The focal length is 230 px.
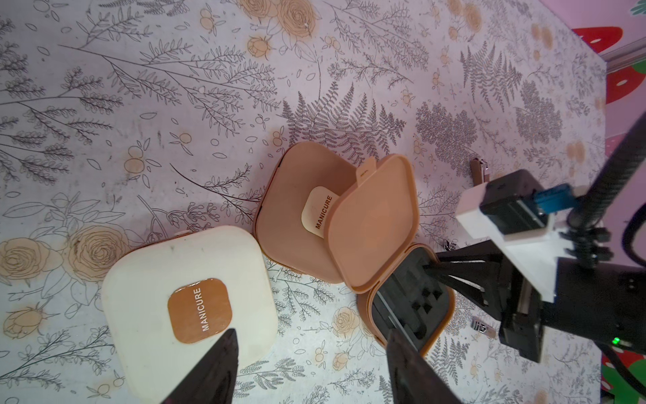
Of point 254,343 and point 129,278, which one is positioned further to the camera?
point 254,343

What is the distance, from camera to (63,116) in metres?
0.157

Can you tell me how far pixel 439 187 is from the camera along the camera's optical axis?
0.962ft

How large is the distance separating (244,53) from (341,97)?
102 mm

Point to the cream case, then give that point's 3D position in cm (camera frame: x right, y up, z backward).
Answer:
[189, 301], at (-9.1, -6.2, -16.1)

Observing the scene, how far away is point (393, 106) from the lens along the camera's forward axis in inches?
10.59

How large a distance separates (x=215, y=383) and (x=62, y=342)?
0.169 metres

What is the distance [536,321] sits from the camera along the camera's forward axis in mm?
165

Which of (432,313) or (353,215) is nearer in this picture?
(353,215)

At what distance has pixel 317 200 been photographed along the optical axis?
198 millimetres

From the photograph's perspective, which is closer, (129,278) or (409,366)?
(409,366)

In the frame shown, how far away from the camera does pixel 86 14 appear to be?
6.46 inches

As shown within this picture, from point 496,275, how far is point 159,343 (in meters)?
0.263

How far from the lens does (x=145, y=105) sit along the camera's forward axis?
0.575ft

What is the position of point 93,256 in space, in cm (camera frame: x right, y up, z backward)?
(-15.9, -3.2, -16.1)

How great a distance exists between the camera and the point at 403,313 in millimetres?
248

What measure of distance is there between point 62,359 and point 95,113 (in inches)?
6.35

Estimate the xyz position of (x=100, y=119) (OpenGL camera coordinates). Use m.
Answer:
(-0.157, 0.061, -0.165)
